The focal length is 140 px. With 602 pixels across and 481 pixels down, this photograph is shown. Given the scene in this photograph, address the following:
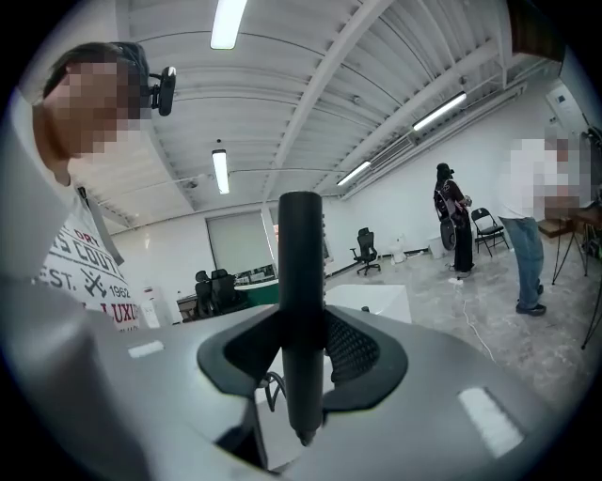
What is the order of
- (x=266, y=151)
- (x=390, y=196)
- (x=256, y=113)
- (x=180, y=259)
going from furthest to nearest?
1. (x=390, y=196)
2. (x=180, y=259)
3. (x=266, y=151)
4. (x=256, y=113)

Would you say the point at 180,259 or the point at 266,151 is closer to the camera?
the point at 266,151

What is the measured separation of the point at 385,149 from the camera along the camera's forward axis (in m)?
2.66

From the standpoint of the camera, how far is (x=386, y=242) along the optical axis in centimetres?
423.7

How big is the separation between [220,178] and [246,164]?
24.66 inches

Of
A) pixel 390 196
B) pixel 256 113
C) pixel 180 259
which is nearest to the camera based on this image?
pixel 256 113

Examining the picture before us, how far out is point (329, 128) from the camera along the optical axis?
2.07m

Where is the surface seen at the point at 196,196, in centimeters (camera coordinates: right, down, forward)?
(-252.1, -91.0, 270.3)

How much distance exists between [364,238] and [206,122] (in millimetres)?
3691

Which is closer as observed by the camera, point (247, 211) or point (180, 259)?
point (180, 259)

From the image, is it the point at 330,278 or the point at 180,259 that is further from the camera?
the point at 330,278

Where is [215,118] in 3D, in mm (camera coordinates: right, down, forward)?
(-1125, -1469, 1276)

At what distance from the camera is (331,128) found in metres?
2.08

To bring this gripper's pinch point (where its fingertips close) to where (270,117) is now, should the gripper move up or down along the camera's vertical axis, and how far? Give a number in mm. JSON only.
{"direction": "up", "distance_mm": 1685}

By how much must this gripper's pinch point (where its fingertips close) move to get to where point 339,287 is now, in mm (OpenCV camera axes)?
(365, 510, 1365)

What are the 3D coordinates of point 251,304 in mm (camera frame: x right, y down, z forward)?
(-1144, 1438, 2691)

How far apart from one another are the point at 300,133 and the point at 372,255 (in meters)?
3.07

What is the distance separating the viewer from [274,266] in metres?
4.01

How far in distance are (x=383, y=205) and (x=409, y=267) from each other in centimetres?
212.4

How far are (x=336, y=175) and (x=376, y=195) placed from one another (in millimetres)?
1563

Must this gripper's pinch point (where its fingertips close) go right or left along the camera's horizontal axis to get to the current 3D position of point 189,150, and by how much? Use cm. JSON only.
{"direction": "left", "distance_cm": 171.6}

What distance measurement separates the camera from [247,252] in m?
3.77

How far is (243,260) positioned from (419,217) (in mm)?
4924

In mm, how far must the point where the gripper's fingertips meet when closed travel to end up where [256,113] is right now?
2214

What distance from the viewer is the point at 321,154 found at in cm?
282.4

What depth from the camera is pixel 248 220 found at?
393.1cm

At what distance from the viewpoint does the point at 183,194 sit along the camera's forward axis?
7.290 feet
